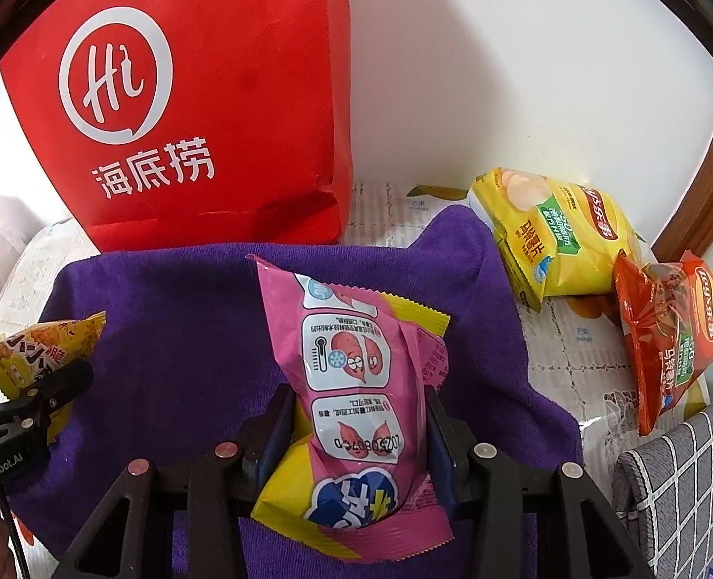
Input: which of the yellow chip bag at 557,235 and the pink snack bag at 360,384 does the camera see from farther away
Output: The yellow chip bag is further away.
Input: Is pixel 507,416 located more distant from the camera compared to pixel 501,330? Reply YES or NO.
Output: NO
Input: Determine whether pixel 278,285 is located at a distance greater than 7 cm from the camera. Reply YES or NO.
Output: YES
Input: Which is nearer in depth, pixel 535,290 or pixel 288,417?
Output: Closer: pixel 288,417
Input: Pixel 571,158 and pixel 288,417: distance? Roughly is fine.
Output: They're about 34 cm apart.
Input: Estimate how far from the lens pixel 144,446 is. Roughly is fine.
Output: It's 13 cm away.
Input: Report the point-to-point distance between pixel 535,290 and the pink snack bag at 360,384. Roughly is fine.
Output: approx 14 cm
